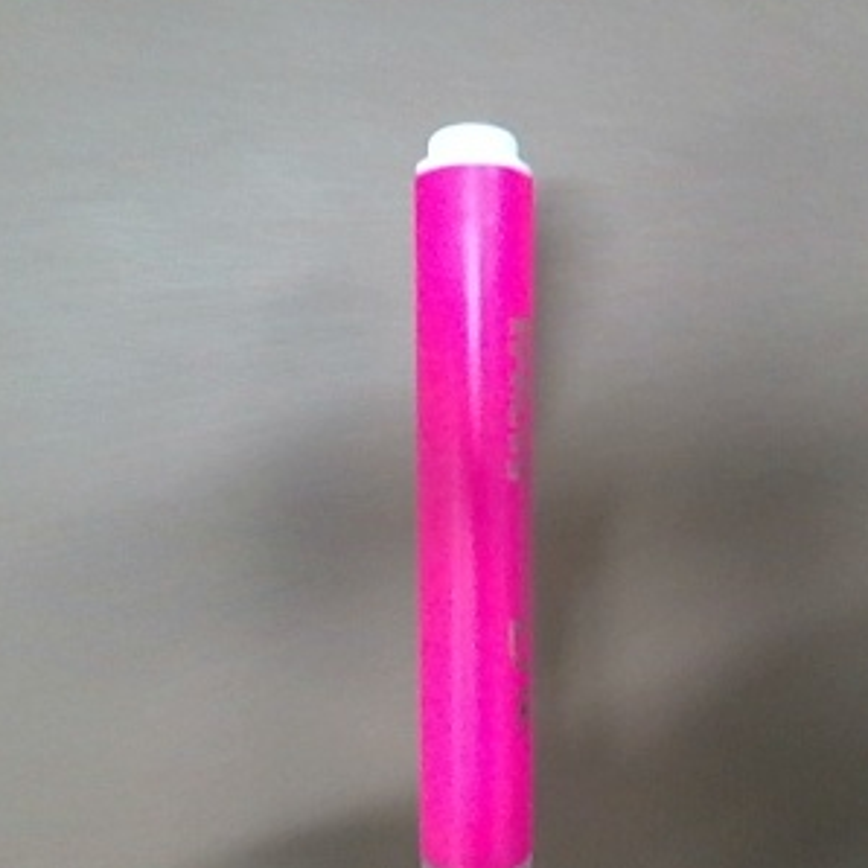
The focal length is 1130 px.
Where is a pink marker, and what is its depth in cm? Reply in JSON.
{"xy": [470, 179], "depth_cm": 12.9}
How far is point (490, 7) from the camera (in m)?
0.175
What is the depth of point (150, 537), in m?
0.186
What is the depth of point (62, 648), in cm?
18.8
